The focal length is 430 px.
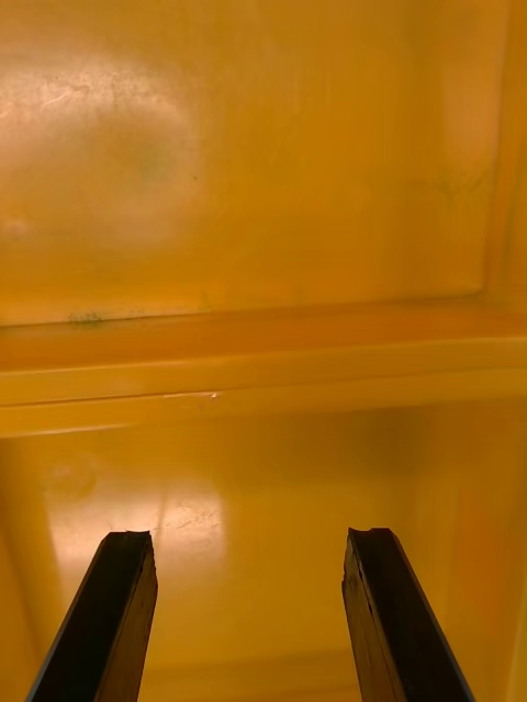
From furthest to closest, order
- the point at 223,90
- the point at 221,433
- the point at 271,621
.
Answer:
1. the point at 271,621
2. the point at 221,433
3. the point at 223,90

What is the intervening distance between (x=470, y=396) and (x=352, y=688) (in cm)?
28.2

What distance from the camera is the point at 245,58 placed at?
208 millimetres

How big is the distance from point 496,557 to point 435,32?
30.1cm

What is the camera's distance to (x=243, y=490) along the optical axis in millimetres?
276

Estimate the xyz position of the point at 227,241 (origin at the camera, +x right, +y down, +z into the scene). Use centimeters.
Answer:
(-1.4, -5.3, 23.2)

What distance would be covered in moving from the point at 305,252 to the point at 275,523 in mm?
177

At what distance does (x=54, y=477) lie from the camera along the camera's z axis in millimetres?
265

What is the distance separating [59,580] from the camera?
0.287 metres

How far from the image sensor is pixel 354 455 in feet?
0.902

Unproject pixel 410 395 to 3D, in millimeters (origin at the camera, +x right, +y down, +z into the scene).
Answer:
(70, 25, 192)

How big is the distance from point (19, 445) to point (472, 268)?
0.286 metres

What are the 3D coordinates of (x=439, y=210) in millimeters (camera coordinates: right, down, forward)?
(102, -71, 234)

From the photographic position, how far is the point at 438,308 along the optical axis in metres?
0.238

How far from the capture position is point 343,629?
315 millimetres

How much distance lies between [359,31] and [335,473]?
24.7 centimetres

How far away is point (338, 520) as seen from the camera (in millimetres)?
288

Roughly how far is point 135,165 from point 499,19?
0.194 m

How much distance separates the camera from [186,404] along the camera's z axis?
0.186 m

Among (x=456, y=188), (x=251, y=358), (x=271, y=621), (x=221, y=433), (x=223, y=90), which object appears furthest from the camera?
(x=271, y=621)

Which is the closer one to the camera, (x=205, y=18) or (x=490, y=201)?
(x=205, y=18)

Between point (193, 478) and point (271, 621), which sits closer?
point (193, 478)

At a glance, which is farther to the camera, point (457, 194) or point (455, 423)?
point (455, 423)
